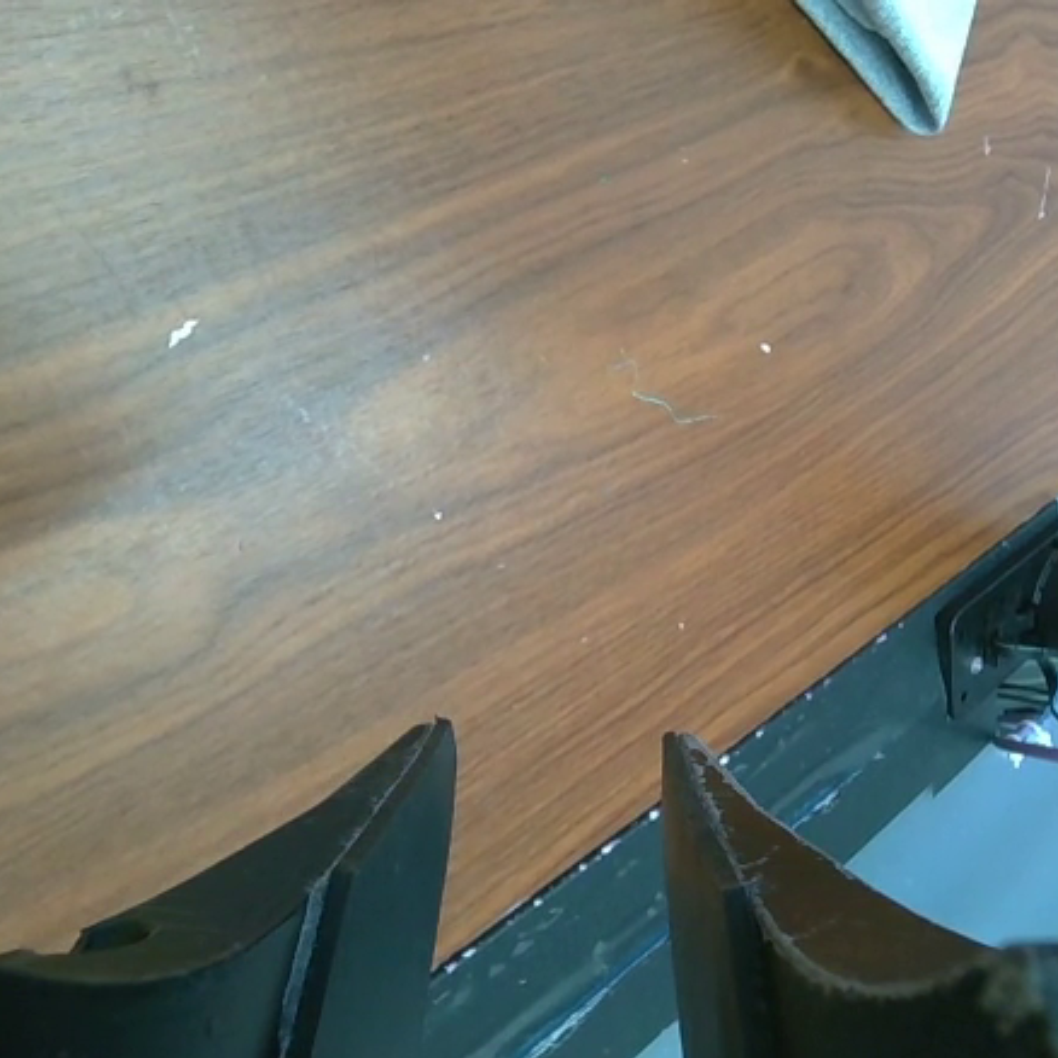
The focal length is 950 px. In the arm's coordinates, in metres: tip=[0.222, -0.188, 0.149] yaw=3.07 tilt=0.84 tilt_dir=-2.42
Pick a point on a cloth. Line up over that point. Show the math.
Cloth: at (907, 47)
Going straight down, the gripper lands at: (249, 562)
Error right in the image: about 0.244 m
Error up in the image: about 0.160 m
Image right, in the arm's axes = (cos(yaw), sin(yaw)) = (cos(3.07), sin(3.07)) = (-0.997, 0.072)
Image up, in the arm's axes = (-sin(yaw), cos(yaw)) = (-0.072, -0.997)
Move = error right * image right + error up * image up = 0.244 * (-0.997, 0.072) + 0.160 * (-0.072, -0.997) = (-0.255, -0.142) m
Target = tip + move = (0.222, -0.188) + (-0.255, -0.142) = (-0.033, -0.330) m
Distance to move = sqrt((-0.255)^2 + (-0.142)^2) = 0.292 m
Lined up already (within 0.02 m)? 0.292 >= 0.02, so no
